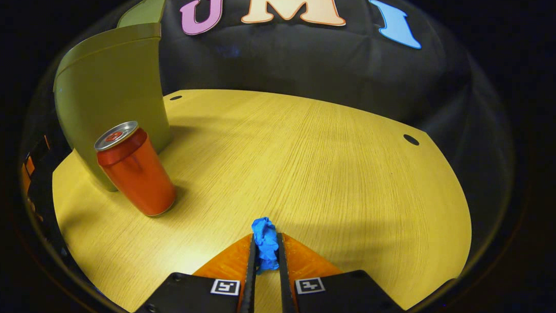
Seen from the camera, the point at x=248, y=123 lies further off than the point at x=256, y=226 by about 239 mm.
In this photo, of the point at x=218, y=67 and the point at x=265, y=161, the more distant one is the point at x=218, y=67.
From where the picture was taken, the point at x=258, y=49 is about 481 mm away.
The real-world distance between the point at x=258, y=49 and the point at x=265, y=161 is approximately 523 mm.
From where the picture was taken, the point at x=392, y=127 is about 432 mm away.
Taking depth into account, the point at x=218, y=67 and the point at x=248, y=123 are 452 mm apart.
